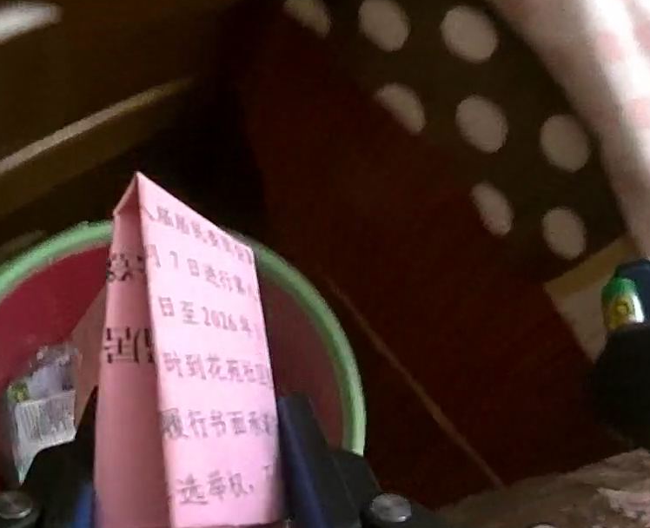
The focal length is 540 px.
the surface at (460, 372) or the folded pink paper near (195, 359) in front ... folded pink paper near (195, 359)
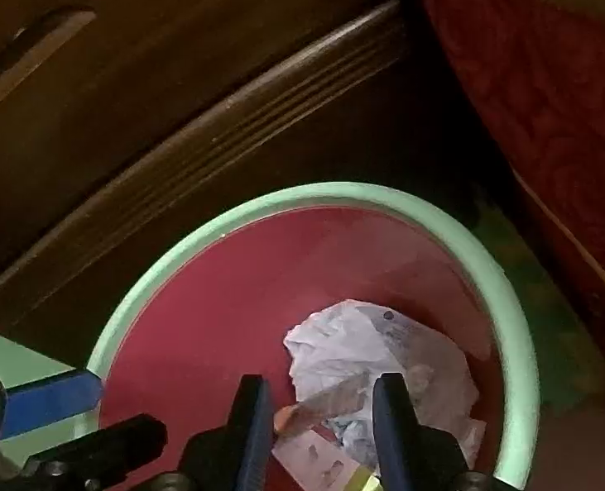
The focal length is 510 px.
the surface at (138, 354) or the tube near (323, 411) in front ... surface at (138, 354)
